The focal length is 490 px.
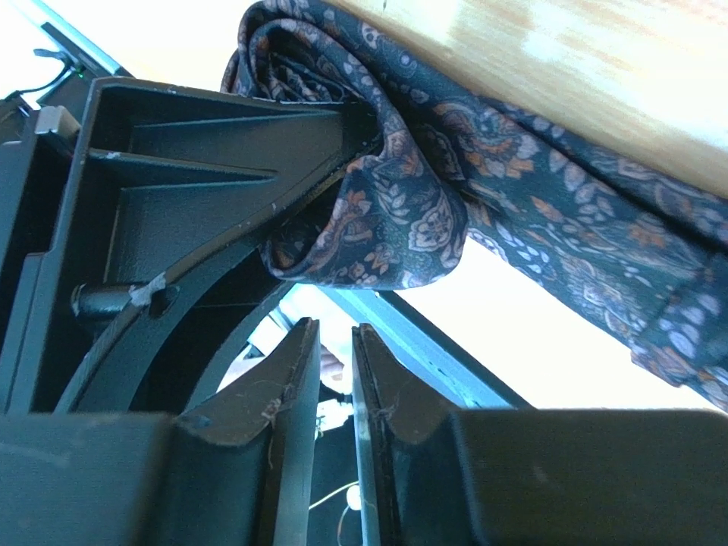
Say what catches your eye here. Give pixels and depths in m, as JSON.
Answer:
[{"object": "fabric", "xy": [538, 217], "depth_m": 0.128}]

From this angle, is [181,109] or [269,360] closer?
[269,360]

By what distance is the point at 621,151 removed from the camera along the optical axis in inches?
4.00

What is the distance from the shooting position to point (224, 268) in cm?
12.6

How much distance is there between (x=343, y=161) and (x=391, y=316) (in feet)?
0.773

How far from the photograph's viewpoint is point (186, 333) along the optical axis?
0.158 m

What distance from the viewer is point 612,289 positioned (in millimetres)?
125

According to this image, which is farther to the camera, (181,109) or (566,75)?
(181,109)

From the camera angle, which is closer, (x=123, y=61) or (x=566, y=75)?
(x=566, y=75)

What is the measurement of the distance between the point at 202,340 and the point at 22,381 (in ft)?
0.196

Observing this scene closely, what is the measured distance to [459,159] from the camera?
5.32 inches

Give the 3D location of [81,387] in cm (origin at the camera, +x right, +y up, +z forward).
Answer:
(-6.1, -2.5, 10.2)

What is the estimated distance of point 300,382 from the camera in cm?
9.6

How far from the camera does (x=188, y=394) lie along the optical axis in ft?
0.497

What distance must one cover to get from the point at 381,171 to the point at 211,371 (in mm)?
88

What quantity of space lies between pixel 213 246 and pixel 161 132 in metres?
0.045

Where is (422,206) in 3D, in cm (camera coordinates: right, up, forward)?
(1.5, 1.7, 12.8)

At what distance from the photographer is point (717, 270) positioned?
10.0 centimetres
